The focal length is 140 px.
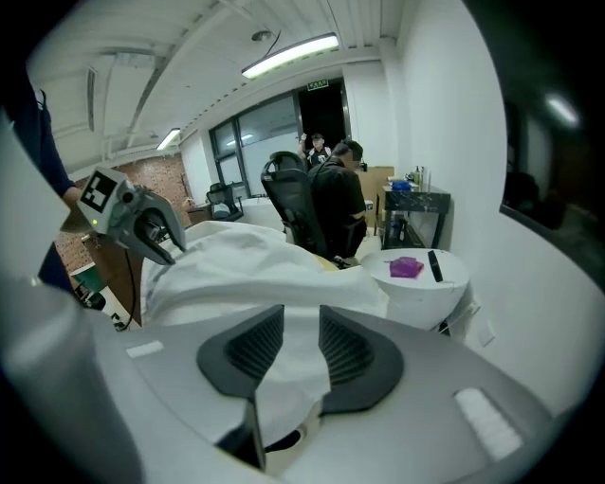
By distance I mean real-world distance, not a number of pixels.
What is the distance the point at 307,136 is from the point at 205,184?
3021 mm

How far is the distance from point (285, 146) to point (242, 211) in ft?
5.12

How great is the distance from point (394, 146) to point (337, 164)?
4.855 feet

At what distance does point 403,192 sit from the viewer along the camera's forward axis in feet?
2.80

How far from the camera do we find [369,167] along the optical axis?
73.20 inches

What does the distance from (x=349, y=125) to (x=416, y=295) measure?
2.65 m

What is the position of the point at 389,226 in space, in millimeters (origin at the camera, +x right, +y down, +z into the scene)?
(694, -118, 1036)

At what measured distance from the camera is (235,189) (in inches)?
137.52

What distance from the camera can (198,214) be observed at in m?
2.52

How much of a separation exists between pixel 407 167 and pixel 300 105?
7.103ft

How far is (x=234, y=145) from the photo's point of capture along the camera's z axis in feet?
9.46

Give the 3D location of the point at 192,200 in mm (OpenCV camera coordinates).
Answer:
(-3474, -1298, 3791)

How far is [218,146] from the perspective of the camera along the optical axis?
3071 mm

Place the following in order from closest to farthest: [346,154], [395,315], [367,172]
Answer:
[395,315], [346,154], [367,172]

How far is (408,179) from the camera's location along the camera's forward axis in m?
1.37

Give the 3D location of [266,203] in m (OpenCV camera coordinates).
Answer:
(-0.646, -0.704, 2.500)

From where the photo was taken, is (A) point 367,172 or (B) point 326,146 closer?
(A) point 367,172

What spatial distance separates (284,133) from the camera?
2.39 m

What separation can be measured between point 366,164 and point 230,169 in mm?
3556

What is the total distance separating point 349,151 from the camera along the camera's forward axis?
33.64 inches

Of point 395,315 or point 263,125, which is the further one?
point 263,125

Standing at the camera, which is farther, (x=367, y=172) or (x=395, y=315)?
(x=367, y=172)

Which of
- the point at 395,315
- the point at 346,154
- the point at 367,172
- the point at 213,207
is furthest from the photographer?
the point at 213,207
